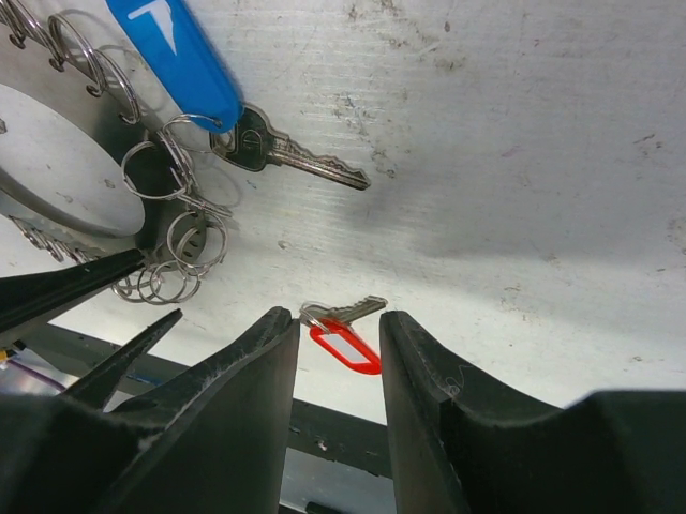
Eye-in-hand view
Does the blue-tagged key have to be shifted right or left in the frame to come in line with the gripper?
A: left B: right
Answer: B
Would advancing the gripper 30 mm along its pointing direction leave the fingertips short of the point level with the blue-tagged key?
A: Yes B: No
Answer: A
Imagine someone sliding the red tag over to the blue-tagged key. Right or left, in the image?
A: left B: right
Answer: A
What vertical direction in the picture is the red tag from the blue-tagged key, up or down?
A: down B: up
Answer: A
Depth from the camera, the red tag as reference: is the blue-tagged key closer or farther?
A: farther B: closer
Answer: B
